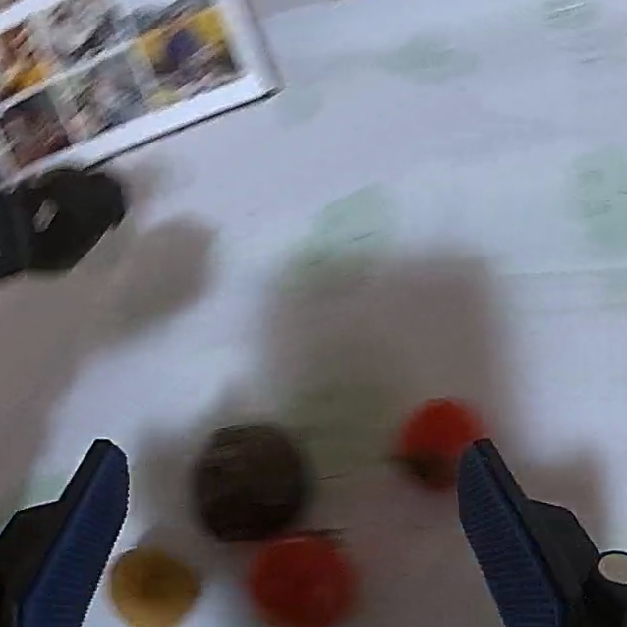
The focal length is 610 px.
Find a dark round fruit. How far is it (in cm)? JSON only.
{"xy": [253, 484], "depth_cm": 17.0}
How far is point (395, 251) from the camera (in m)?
0.253
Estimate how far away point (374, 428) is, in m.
0.194
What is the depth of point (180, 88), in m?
0.405
